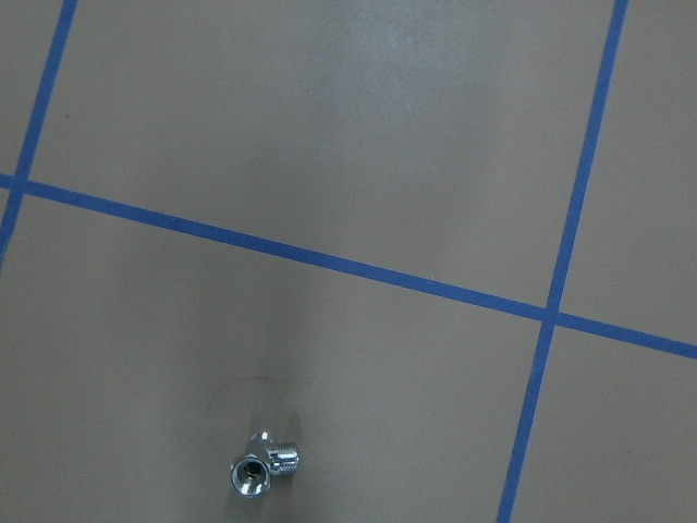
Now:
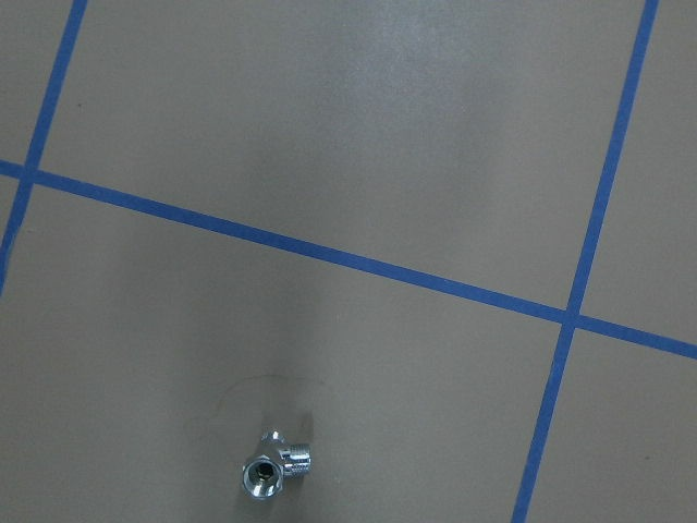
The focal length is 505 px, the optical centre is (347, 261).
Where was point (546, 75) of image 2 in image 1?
[520, 80]
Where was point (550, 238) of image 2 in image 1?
[528, 237]
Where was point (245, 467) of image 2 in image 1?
[233, 466]
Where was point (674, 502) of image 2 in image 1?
[656, 493]
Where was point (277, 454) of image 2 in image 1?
[265, 454]
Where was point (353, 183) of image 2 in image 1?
[335, 188]
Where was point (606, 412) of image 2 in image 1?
[586, 406]
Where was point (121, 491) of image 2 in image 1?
[113, 494]
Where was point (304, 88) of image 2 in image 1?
[286, 97]
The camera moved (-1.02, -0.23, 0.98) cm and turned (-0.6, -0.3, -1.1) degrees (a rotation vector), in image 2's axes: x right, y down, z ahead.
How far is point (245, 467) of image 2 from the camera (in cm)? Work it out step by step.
In image 1: (233, 466)
Lens distortion: small
Without the rotation = (233, 466) rotated by (0.6, 0.3, 1.1) degrees = (232, 457)
Parallax in x = 232 − 245 = -13 px
Pixels from centre = 232 − 347 = -115 px
Depth = (focal length × move right − pixels from centre × move ahead) ÷ parallax = (505 × (-1.02) − (-115) × 0.98) ÷ (-13) = (-515.1 − (-112.7)) ÷ (-13) = -402.4 ÷ (-13) = 31.0 cm
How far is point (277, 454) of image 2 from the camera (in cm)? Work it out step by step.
In image 1: (265, 454)
Lens distortion: small
Without the rotation = (265, 454) rotated by (0.6, 0.3, 1.1) degrees = (264, 446)
Parallax in x = 264 − 277 = -13 px
Pixels from centre = 264 − 347 = -83 px
Depth = (focal length × move right − pixels from centre × move ahead) ÷ parallax = (505 × (-1.02) − (-83) × 0.98) ÷ (-13) = (-515.1 − (-81.34)) ÷ (-13) = -433.76 ÷ (-13) = 33.4 cm
